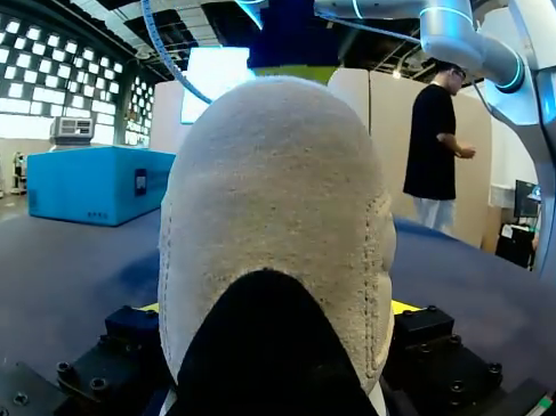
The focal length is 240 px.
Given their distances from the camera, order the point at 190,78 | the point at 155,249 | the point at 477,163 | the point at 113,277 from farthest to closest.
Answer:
1. the point at 477,163
2. the point at 190,78
3. the point at 155,249
4. the point at 113,277

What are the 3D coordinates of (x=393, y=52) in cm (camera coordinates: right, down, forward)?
(267.8, -360.6, 430.0)

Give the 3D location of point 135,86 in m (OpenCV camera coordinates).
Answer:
(-4.248, -3.592, 5.580)

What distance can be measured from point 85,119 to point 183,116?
1902 millimetres

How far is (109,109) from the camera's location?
16.473 ft

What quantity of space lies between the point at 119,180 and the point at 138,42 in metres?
6.759

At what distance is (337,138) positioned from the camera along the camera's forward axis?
63mm

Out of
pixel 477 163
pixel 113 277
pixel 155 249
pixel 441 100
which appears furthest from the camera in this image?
pixel 477 163

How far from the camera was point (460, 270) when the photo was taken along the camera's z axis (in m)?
0.236

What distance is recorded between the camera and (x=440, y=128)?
1170mm

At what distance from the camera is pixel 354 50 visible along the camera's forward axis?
462.1 cm

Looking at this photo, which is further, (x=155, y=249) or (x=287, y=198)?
(x=155, y=249)

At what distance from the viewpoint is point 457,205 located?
6.888ft

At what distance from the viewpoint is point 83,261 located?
0.208 m

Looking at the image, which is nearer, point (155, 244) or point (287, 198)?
point (287, 198)

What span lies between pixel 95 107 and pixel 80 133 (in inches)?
149.24

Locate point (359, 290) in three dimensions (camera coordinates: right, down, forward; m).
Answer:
(0.021, 0.021, 0.058)

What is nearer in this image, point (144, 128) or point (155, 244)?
point (155, 244)

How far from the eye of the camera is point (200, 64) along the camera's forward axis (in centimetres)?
152.5

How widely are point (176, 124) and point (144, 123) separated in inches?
196.54

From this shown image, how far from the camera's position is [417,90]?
6.373ft

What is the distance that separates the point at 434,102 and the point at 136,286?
1.632 meters

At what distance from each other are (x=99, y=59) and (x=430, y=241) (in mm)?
7595
